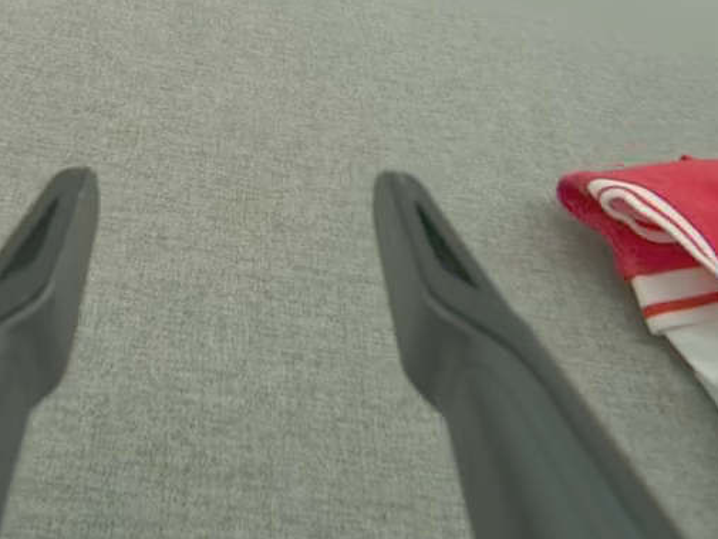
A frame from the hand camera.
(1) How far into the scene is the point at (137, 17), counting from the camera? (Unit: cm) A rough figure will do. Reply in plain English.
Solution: Measured from the camera, the point at (137, 17) is 28 centimetres away.
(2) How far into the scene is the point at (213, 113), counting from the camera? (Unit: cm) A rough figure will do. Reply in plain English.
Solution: Measured from the camera, the point at (213, 113) is 25 centimetres away.
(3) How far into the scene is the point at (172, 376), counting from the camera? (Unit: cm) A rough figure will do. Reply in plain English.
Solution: Measured from the camera, the point at (172, 376) is 18 centimetres away.
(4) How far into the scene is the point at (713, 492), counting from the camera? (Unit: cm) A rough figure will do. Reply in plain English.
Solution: Measured from the camera, the point at (713, 492) is 22 centimetres away.
